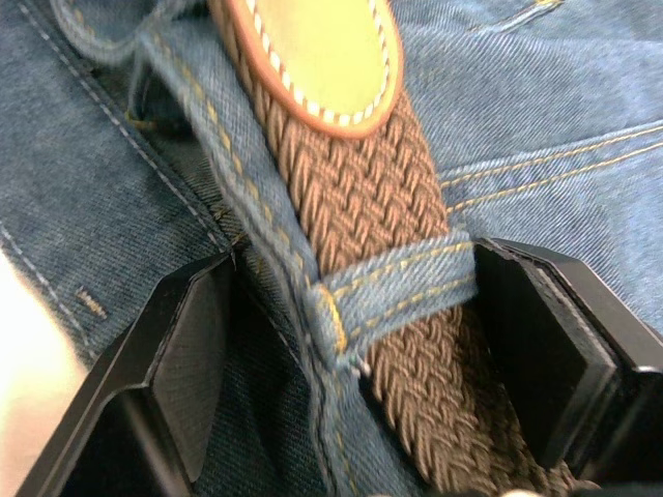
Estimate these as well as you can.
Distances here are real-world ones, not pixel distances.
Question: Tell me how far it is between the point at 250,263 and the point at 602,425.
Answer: About 7.2cm

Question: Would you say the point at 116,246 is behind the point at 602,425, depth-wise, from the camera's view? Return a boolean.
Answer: True

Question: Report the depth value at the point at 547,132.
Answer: About 12.7cm

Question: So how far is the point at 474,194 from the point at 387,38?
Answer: About 4.8cm

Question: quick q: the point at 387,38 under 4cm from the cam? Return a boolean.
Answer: False

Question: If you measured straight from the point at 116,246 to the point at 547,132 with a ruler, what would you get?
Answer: About 12.7cm

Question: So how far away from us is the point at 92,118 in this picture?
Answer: About 10.0cm

